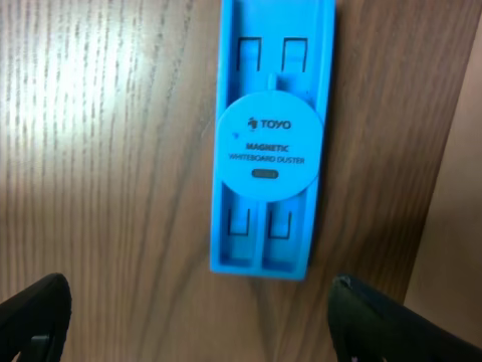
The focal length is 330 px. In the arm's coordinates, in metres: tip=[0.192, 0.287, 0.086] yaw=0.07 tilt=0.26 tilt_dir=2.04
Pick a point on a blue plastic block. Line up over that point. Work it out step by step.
Blue plastic block: pixel (276, 38)
Spot straight below the gripper: (212, 218)
Gap right in the picture ≈ 0.029 m
Gap up in the picture ≈ 0.089 m
Picture right, in the arm's axes = (cos(yaw), sin(yaw)) = (cos(0.07), sin(0.07)) = (0.998, 0.070)
Picture up, in the arm's axes = (-sin(yaw), cos(yaw)) = (-0.070, 0.998)
Move = gap right · picture right + gap up · picture up = 0.029 · (0.998, 0.070) + 0.089 · (-0.070, 0.998) = (0.023, 0.091) m
New position = tip + move = (0.192, 0.287) + (0.023, 0.091) = (0.215, 0.378) m
Distance to move = √(0.023² + 0.091²) = 0.094 m
Already lined up (within 0.02 m)? 0.094 ≥ 0.02, so no
